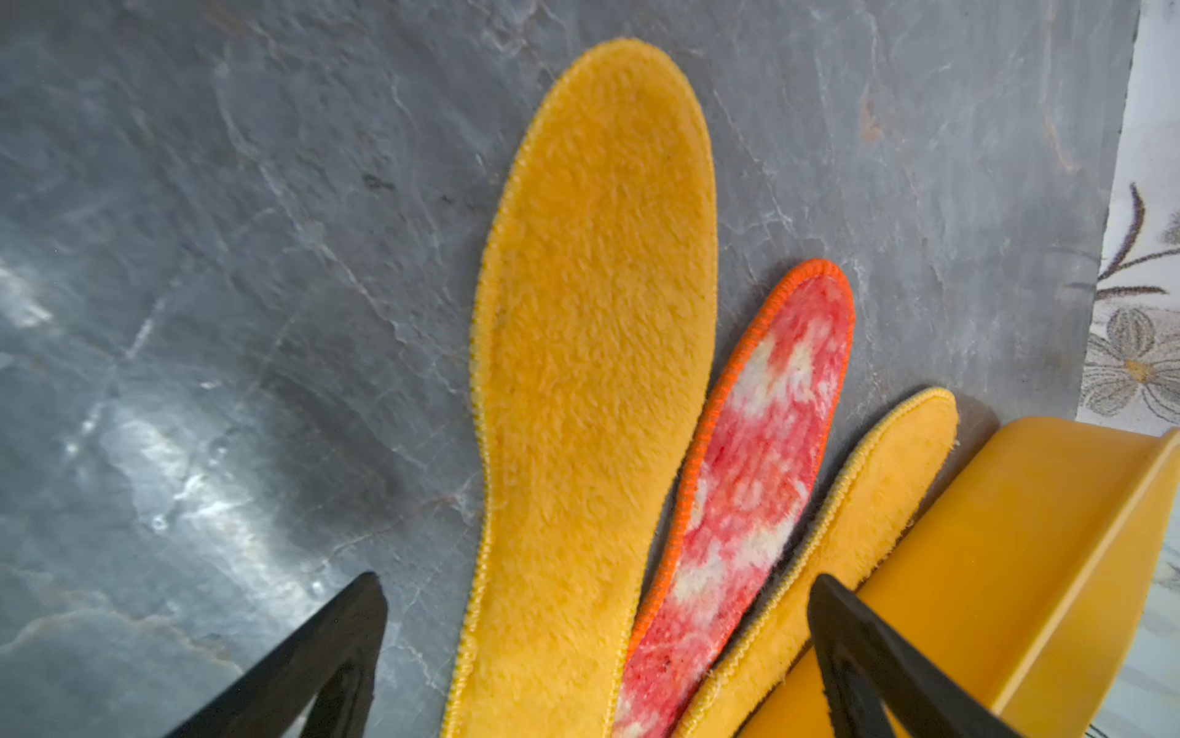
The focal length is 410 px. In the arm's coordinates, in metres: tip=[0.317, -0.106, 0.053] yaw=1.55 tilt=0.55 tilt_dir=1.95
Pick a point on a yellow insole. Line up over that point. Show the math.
Yellow insole: at (596, 296)
Going straight down, the gripper lands at: (550, 524)
Gap right in the picture ≈ 0.016 m
Gap up in the picture ≈ 0.060 m
Picture right, in the arm's axes = (cos(yaw), sin(yaw)) = (cos(1.55), sin(1.55)) = (0.021, 1.000)
Picture up, in the arm's axes = (-sin(yaw), cos(yaw)) = (-1.000, 0.021)
Move = gap right × picture right + gap up × picture up = 0.016 × (0.021, 1.000) + 0.060 × (-1.000, 0.021) = (-0.060, 0.017) m
Goal = tip + move = (0.317, -0.106) + (-0.060, 0.017) = (0.257, -0.089) m
Length of the move = √((-0.060)² + 0.017²) = 0.062 m
Lined up to begin with (within 0.02 m)? 0.062 ≥ 0.02, so no
